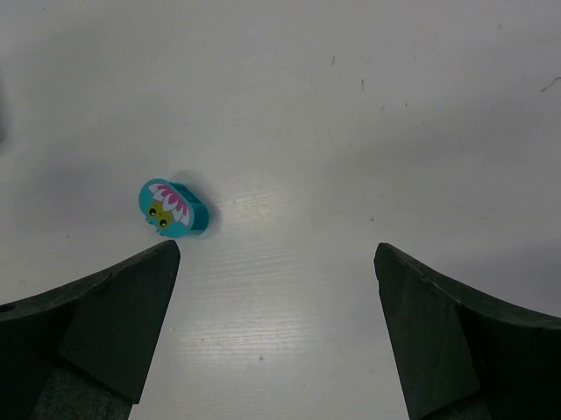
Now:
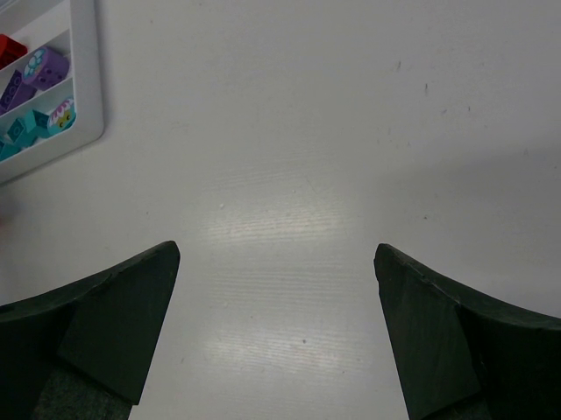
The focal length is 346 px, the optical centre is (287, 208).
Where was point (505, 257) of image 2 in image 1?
[450, 252]
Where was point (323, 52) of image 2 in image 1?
[252, 47]
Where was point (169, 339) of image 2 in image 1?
hidden
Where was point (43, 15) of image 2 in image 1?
out of view
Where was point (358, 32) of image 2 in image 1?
[288, 24]
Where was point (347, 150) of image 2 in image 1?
[287, 154]
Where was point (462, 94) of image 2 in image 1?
[398, 89]
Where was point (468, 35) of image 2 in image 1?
[399, 28]
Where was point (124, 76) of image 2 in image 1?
[16, 76]
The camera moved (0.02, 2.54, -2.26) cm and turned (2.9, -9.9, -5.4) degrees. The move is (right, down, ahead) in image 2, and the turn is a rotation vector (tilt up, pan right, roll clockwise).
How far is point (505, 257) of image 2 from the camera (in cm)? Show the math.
Same point in image 1: (450, 252)
Lens distortion: small
With the camera's turn undone = (450, 252) rotated by (-2.9, 9.9, 5.4) degrees = (526, 296)
Shift in y = 296 - 257 = 39 px
Pixels from centre = 296 - 208 = 88 px
Depth = (focal length * move down - pixels from centre * move ahead) / shift = (346 * 2.54 - 88 * (-2.26)) / 39 = (878.84 - (-198.88)) / 39 = 1077.72 / 39 = 27.6 cm
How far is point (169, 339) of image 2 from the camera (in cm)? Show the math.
Same point in image 1: hidden, so can't triangulate
Depth by eye ~ 38.6 cm
